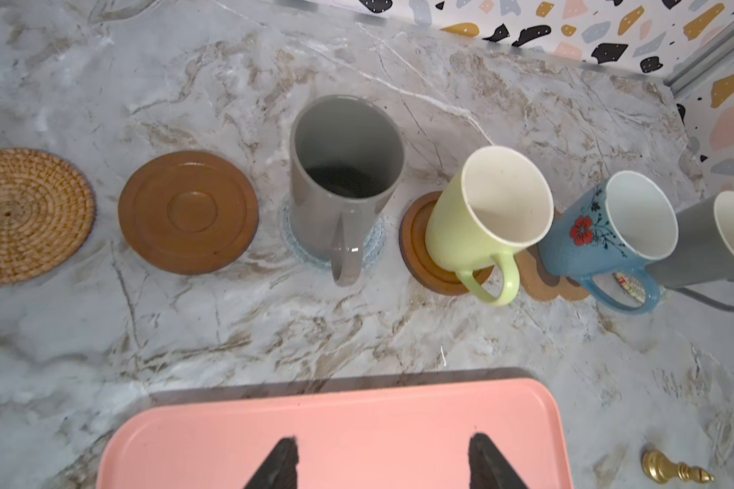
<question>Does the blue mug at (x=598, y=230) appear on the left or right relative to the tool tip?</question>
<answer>Right, as far as I can tell.</answer>
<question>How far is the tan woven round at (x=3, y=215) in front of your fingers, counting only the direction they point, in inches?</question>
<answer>About 7.7 inches.</answer>
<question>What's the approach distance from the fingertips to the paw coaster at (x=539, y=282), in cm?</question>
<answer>26.8 centimeters more.</answer>
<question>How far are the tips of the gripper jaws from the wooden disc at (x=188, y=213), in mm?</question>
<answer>That's about 282 millimeters.</answer>
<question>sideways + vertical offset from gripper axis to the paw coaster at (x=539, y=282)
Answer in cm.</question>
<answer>It's 18.2 centimeters right and 9.7 centimeters down in the gripper's frame.</answer>
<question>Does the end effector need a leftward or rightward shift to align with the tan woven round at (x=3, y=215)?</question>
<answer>The answer is left.</answer>
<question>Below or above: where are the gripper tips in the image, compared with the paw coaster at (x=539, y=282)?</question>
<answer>In the image, the gripper tips are below the paw coaster at (x=539, y=282).</answer>
